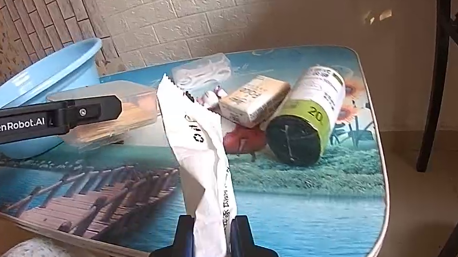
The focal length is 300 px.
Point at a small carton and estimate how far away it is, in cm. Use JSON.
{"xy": [252, 104], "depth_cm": 28.5}
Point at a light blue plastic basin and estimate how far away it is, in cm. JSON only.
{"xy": [67, 69], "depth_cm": 32.5}
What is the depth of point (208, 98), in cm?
33.3
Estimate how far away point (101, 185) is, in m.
0.282
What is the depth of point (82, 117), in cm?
19.0
